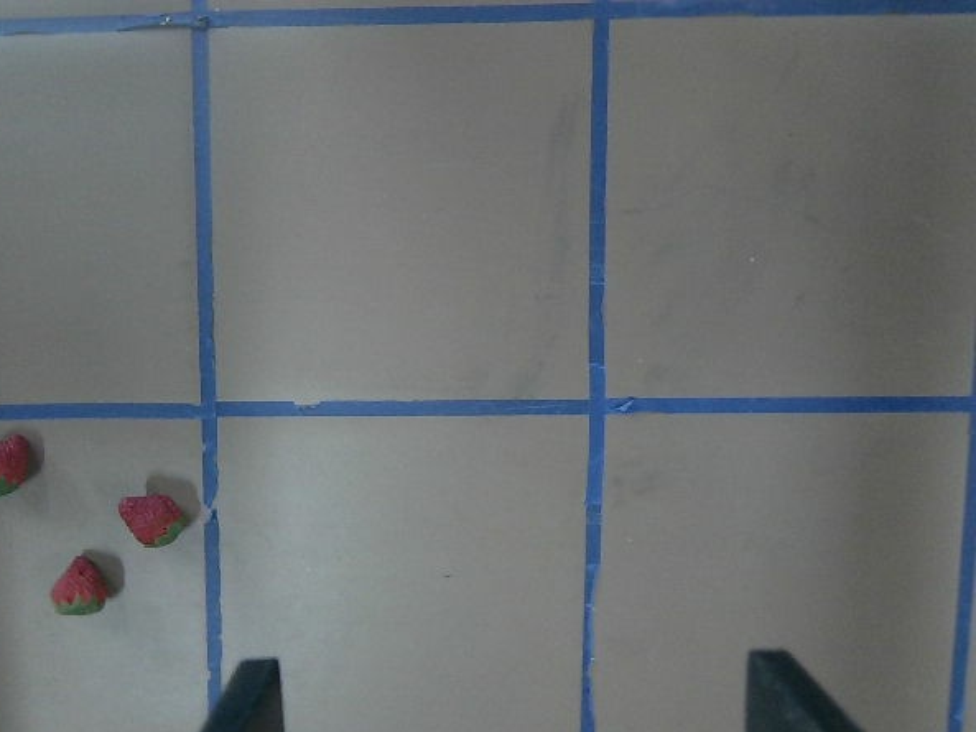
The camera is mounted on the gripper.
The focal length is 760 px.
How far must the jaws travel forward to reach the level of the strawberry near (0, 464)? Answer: Still 30.3 cm.
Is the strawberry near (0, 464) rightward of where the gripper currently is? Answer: no
